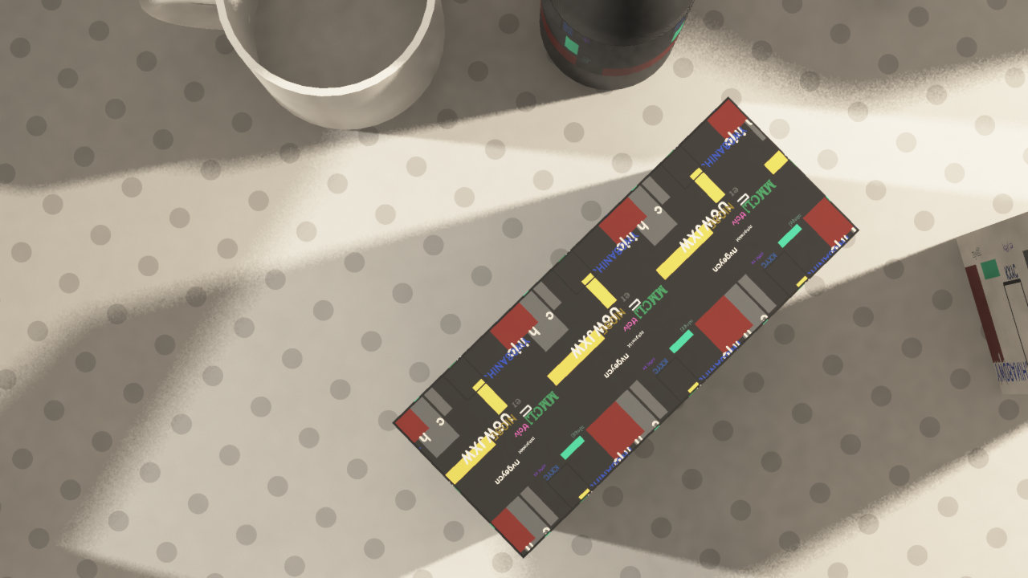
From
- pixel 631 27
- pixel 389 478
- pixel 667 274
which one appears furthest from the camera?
pixel 389 478

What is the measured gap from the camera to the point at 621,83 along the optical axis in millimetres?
892

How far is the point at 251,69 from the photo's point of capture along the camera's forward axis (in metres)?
0.817

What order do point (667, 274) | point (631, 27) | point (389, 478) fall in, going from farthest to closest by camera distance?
1. point (389, 478)
2. point (631, 27)
3. point (667, 274)

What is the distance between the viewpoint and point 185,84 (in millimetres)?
910

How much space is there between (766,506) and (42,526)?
0.309m

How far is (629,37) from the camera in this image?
0.777 metres

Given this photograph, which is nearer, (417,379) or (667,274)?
(667,274)

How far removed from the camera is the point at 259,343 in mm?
905

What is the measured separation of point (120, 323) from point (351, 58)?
5.93 inches

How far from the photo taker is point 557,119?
910mm

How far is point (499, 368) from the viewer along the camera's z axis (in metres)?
0.706

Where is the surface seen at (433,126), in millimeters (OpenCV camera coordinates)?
(-35, -70, 910)

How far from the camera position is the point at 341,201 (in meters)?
0.908

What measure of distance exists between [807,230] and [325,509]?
287mm

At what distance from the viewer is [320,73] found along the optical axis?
907 mm

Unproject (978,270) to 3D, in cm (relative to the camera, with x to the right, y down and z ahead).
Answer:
(19.4, -0.8, 88.2)

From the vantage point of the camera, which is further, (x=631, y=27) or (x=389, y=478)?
(x=389, y=478)

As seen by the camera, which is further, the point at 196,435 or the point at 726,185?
the point at 196,435

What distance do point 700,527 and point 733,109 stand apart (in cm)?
25.0

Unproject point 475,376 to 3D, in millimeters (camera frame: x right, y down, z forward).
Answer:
(-13, 29, 705)

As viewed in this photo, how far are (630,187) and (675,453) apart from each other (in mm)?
116
